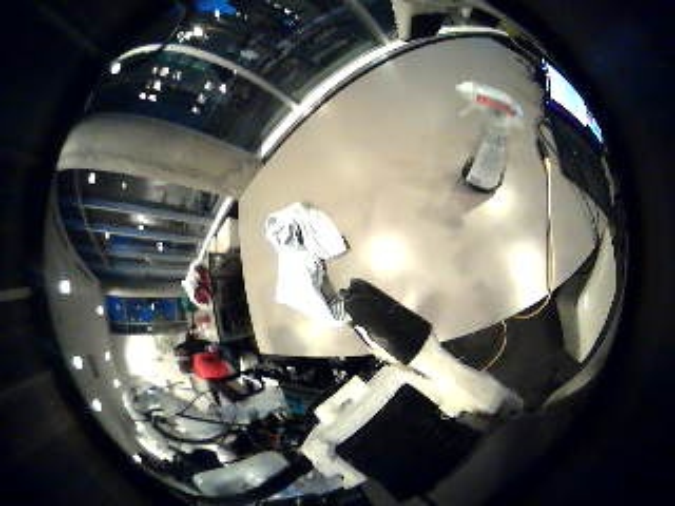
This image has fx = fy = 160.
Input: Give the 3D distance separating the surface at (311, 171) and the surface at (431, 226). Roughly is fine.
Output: Around 456 millimetres.
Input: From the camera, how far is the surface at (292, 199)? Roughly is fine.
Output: It's roughly 602 millimetres from the lens.
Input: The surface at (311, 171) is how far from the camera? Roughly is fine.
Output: Somewhere near 557 millimetres.
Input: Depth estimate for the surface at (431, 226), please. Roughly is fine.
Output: About 317 millimetres.
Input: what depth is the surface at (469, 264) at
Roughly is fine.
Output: It's 262 millimetres away.
